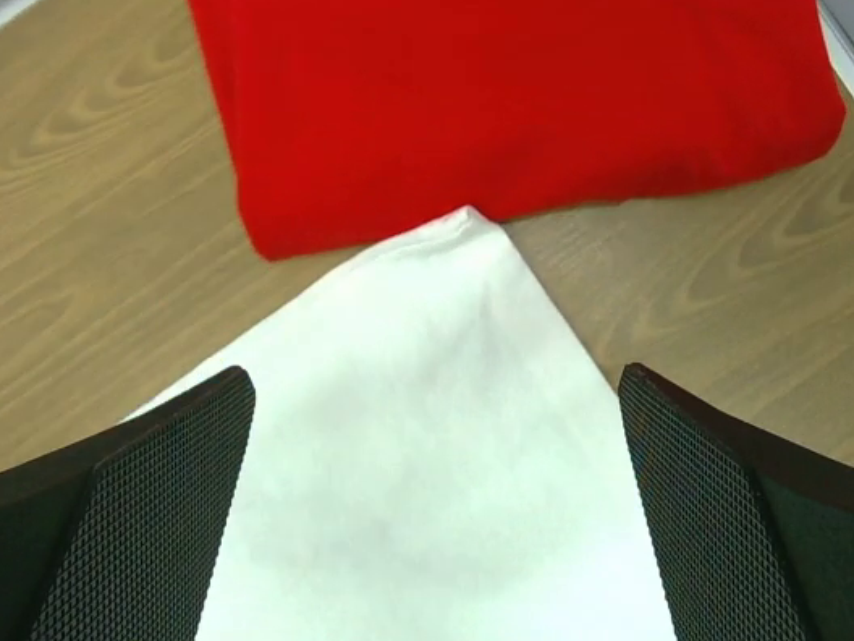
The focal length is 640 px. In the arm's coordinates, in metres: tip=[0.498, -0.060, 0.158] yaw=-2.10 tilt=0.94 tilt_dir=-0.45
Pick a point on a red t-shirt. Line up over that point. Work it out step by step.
Red t-shirt: pixel (502, 50)
Where the gripper would land: (478, 360)
Gap right in the picture ≈ 0.015 m
Gap up in the picture ≈ 0.127 m
Picture right, in the arm's axes = (cos(yaw), sin(yaw)) = (cos(-2.10), sin(-2.10)) = (-0.505, -0.863)
Picture up, in the arm's axes = (-sin(yaw), cos(yaw)) = (0.863, -0.505)
Move = gap right · picture right + gap up · picture up = 0.015 · (-0.505, -0.863) + 0.127 · (0.863, -0.505) = (0.102, -0.077) m
New position = tip + move = (0.498, -0.060) + (0.102, -0.077) = (0.600, -0.137) m
Length of the move = √(0.102² + (-0.077)²) = 0.128 m
Lined up already (within 0.02 m)? 0.128 ≥ 0.02, so no
